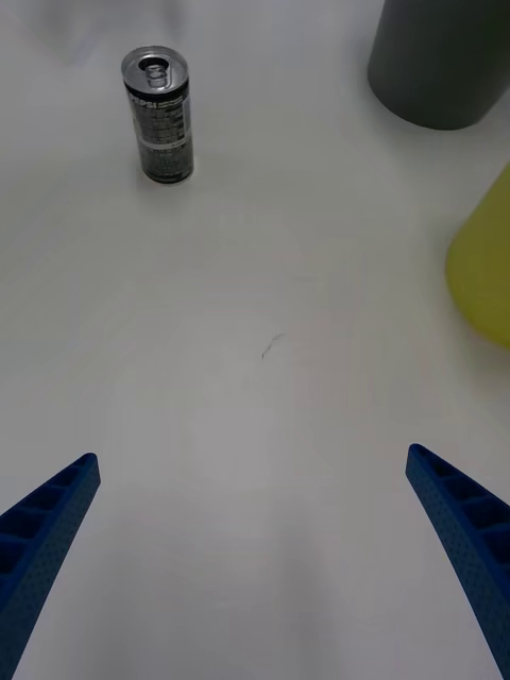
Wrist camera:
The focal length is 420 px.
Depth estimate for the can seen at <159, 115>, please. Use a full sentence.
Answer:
From the viewpoint of this photo, the can seen at <159, 115> is 12.9 in away.
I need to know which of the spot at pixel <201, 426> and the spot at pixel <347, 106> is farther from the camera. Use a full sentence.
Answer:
For the spot at pixel <201, 426> versus the spot at pixel <347, 106>, the deeper object is the spot at pixel <347, 106>.
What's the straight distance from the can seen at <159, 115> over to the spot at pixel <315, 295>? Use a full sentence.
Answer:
The distance separating the can seen at <159, 115> and the spot at pixel <315, 295> is roughly 7.7 in.
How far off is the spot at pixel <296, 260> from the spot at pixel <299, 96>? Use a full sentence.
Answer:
The spot at pixel <299, 96> and the spot at pixel <296, 260> are 8.8 in apart.
